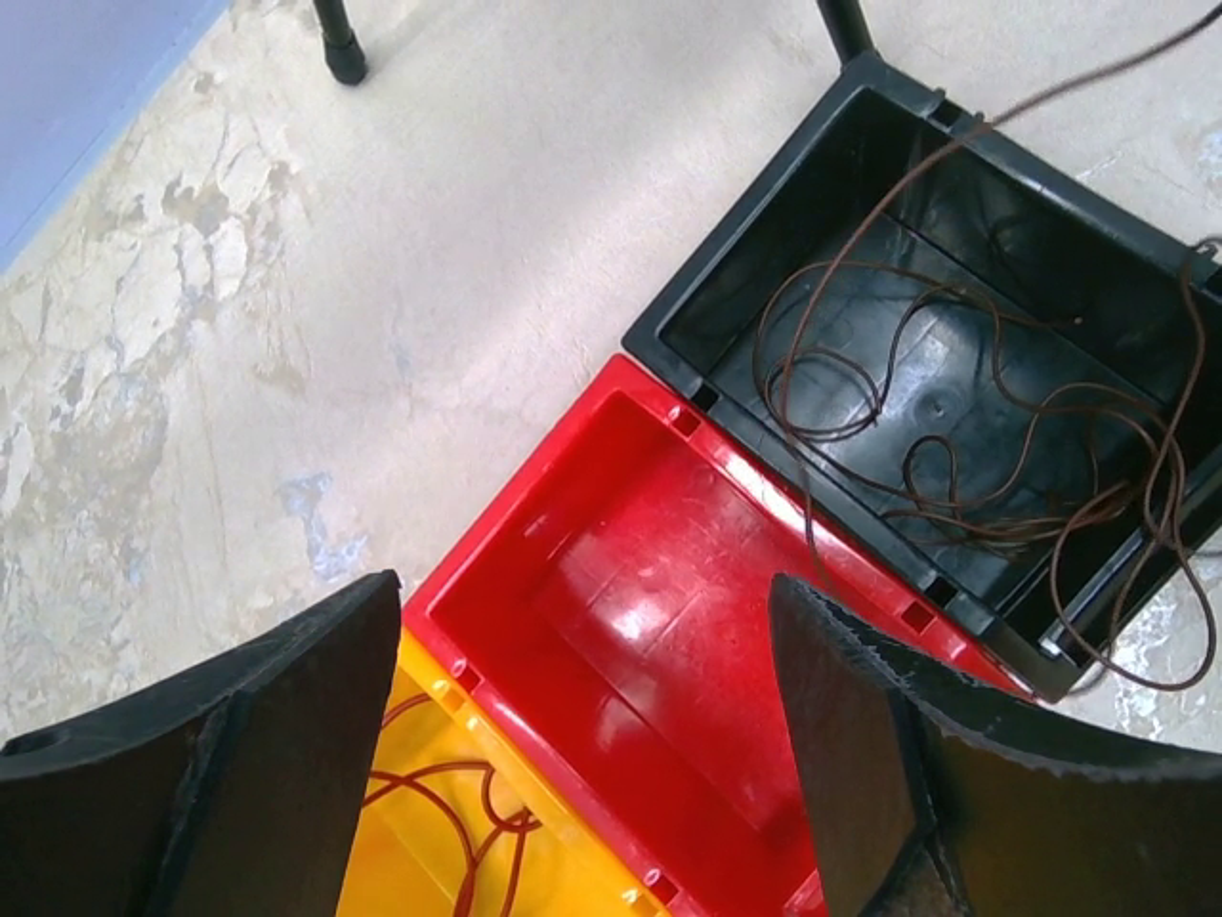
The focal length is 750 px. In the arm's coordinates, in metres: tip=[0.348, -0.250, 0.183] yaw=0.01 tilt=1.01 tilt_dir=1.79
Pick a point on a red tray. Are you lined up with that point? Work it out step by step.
Red tray: pixel (596, 612)
Where the gripper would land if it went straight down: (721, 575)
Error right in the image ≈ -0.053 m
Error up in the image ≈ -0.015 m
Image right, in the arm's axes = (cos(yaw), sin(yaw)) = (cos(0.01), sin(0.01)) = (1.000, 0.010)
Image up, in the arm's axes = (-sin(yaw), cos(yaw)) = (-0.010, 1.000)
Move = error right × image right + error up × image up = -0.053 × (1.000, 0.010) + (-0.015) × (-0.010, 1.000) = (-0.053, -0.016) m
Goal = tip + move = (0.348, -0.250) + (-0.053, -0.016) = (0.295, -0.266) m
Length of the move = √((-0.053)² + (-0.016)²) = 0.055 m
Lined up (within 0.02 m)? 0.055 ≥ 0.02, so no
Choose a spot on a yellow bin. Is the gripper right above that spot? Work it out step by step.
Yellow bin: pixel (409, 860)
Where the gripper would land if it went straight down: (721, 575)
Error right in the image ≈ -0.136 m
Error up in the image ≈ -0.124 m
Image right, in the arm's axes = (cos(yaw), sin(yaw)) = (cos(0.01), sin(0.01)) = (1.000, 0.010)
Image up, in the arm's axes = (-sin(yaw), cos(yaw)) = (-0.010, 1.000)
Move = error right × image right + error up × image up = -0.136 × (1.000, 0.010) + (-0.124) × (-0.010, 1.000) = (-0.135, -0.125) m
Goal = tip + move = (0.348, -0.250) + (-0.135, -0.125) = (0.213, -0.375) m
Length of the move = √((-0.135)² + (-0.125)²) = 0.184 m
Lined up (within 0.02 m)? 0.184 ≥ 0.02, so no
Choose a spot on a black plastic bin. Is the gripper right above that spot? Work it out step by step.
Black plastic bin: pixel (995, 220)
Where the gripper would land if it went straight down: (721, 575)
Error right in the image ≈ 0.101 m
Error up in the image ≈ 0.115 m
Image right, in the arm's axes = (cos(yaw), sin(yaw)) = (cos(0.01), sin(0.01)) = (1.000, 0.010)
Image up, in the arm's axes = (-sin(yaw), cos(yaw)) = (-0.010, 1.000)
Move = error right × image right + error up × image up = 0.101 × (1.000, 0.010) + 0.115 × (-0.010, 1.000) = (0.100, 0.116) m
Goal = tip + move = (0.348, -0.250) + (0.100, 0.116) = (0.448, -0.134) m
Length of the move = √(0.100² + 0.116²) = 0.153 m
Lined up (within 0.02 m)? 0.153 ≥ 0.02, so no
